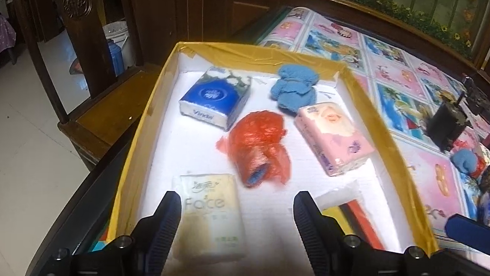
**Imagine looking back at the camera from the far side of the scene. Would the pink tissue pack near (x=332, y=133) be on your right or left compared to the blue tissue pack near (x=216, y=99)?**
left

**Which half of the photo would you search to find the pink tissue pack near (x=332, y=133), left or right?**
right

